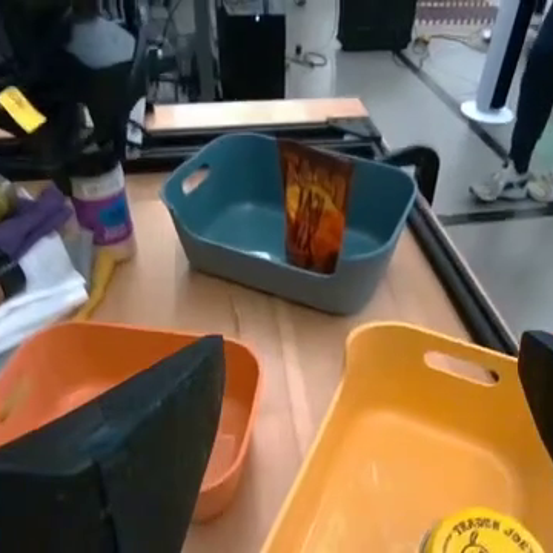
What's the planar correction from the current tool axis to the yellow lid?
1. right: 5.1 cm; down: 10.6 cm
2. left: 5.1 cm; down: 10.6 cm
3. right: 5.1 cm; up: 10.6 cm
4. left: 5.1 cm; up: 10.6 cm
1
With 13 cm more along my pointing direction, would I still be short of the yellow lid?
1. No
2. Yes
1
